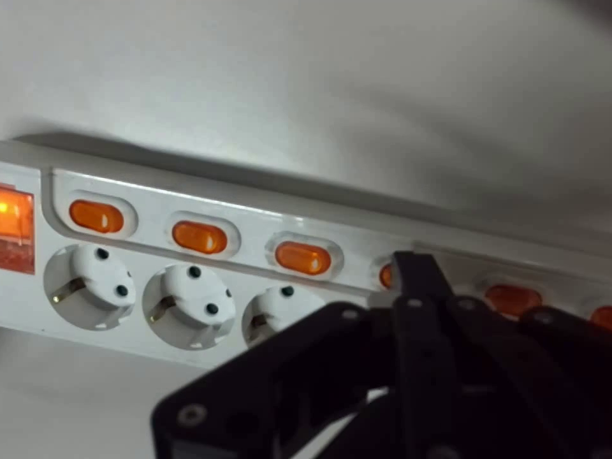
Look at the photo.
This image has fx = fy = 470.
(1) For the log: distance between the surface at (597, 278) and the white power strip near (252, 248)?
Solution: 0.138 m
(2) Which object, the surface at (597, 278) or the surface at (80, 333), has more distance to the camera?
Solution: the surface at (80, 333)
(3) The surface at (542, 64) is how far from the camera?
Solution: 0.188 m
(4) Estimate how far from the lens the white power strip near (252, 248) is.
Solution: 0.194 m
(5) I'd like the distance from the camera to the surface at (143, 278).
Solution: 0.201 m
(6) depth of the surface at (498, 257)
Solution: 0.181 m
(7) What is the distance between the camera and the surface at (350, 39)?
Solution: 0.194 m
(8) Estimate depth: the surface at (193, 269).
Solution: 0.216 m
